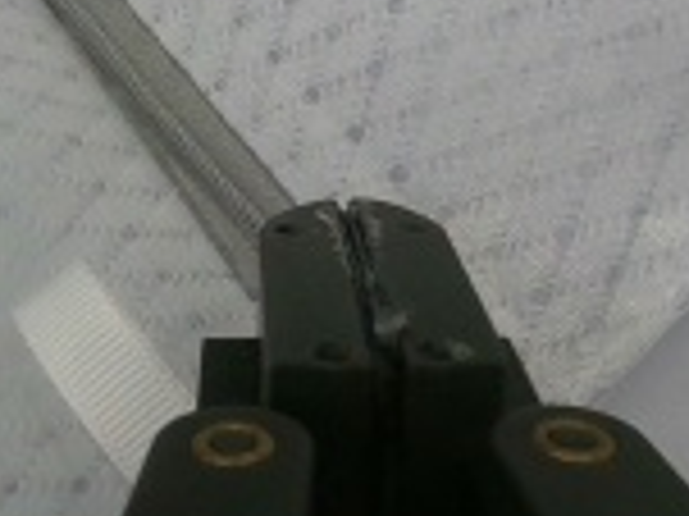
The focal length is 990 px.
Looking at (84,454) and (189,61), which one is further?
(189,61)

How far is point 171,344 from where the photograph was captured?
0.10m

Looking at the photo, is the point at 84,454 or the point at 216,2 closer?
the point at 84,454

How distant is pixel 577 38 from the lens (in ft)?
0.40

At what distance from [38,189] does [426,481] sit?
0.198ft

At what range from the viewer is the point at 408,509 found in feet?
0.25

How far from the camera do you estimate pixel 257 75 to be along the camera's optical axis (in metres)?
0.12

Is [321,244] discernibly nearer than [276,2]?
Yes

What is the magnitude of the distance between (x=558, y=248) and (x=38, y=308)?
0.176 feet

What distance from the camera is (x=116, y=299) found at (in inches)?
4.08

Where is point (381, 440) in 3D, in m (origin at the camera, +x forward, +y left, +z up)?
(0.079, -0.003, -0.014)

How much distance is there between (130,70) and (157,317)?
0.123 ft

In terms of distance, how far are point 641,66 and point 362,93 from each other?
3.3 centimetres

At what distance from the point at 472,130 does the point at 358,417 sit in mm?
49

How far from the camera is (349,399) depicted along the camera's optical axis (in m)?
0.08

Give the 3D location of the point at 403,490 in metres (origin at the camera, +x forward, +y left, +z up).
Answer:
(0.077, -0.004, -0.018)

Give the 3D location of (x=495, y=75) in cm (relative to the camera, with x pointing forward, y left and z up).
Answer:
(12.3, -1.8, 2.2)

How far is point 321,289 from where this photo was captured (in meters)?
0.09

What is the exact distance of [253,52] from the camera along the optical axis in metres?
0.13

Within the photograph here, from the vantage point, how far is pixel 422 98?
12.1cm
